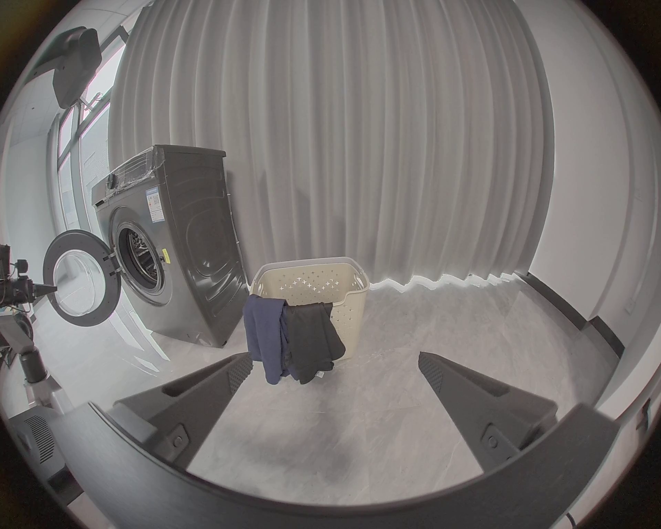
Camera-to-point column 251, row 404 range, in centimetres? 50 cm
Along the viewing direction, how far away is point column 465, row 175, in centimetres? 81 cm
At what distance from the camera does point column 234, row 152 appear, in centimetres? 80 cm
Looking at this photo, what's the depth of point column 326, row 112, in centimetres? 74 cm
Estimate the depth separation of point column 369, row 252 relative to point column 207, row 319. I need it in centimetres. 44 cm
